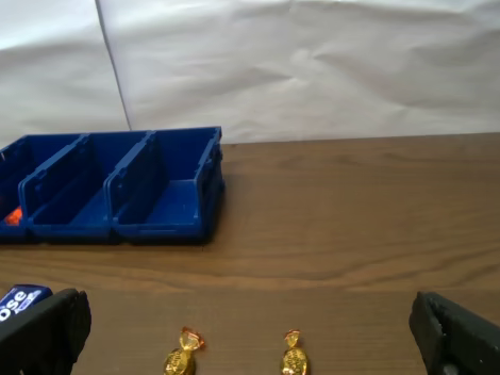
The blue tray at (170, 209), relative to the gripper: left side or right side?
Left.
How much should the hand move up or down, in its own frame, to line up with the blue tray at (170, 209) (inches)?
6.5 inches down.
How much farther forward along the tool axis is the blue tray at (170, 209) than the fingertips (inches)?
12.1 inches.
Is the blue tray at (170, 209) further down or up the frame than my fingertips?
Up.
